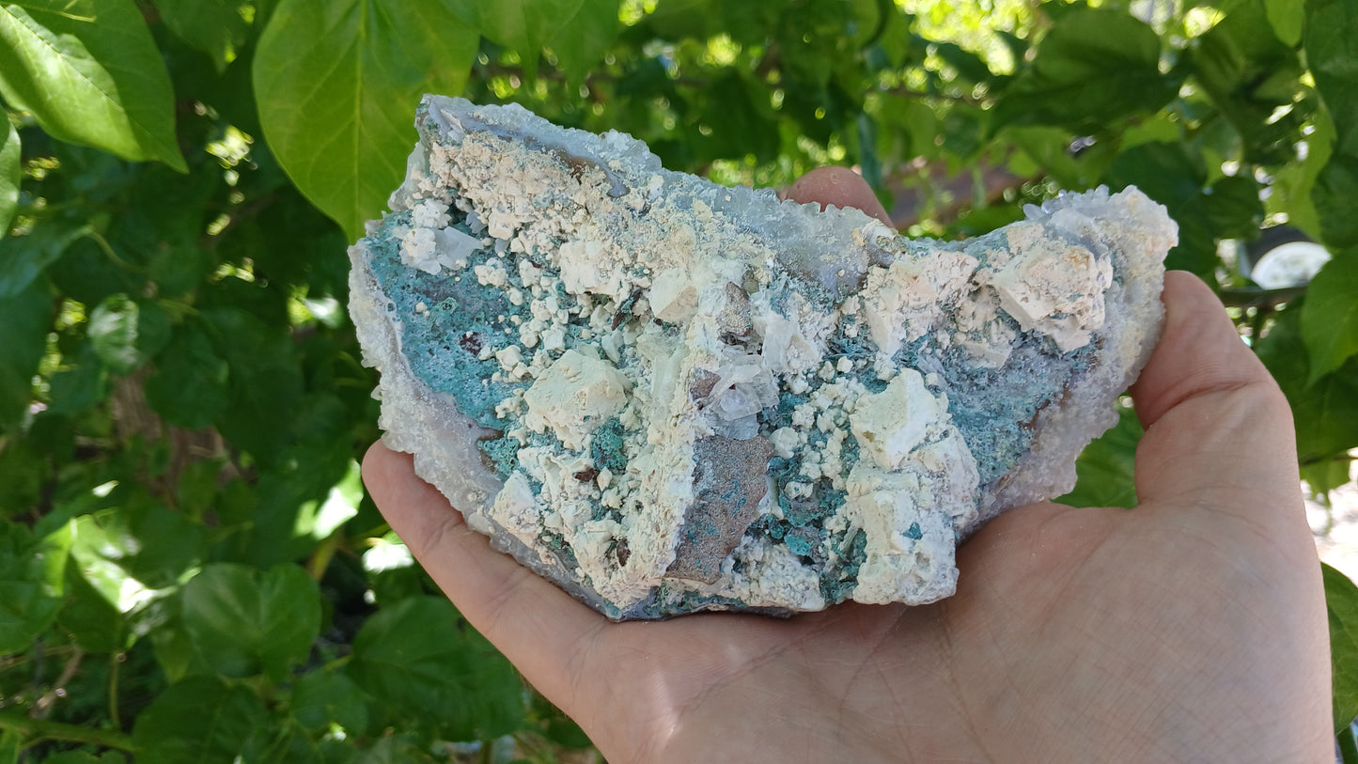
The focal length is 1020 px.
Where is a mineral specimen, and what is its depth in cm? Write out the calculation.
Position in the image: (731, 368)
Endpoints: (364, 334), (1111, 402)
Size in pixels = sqrt((1111 - 364)**2 + (402 - 334)**2) = 750 px
Physical size ~ 12.3 cm
Depth = focal length * physical size / size in pixels = 1020 * 12.3 / 750 = 16.7 cm
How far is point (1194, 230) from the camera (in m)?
0.20
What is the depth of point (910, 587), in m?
0.15
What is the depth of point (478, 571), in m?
0.18
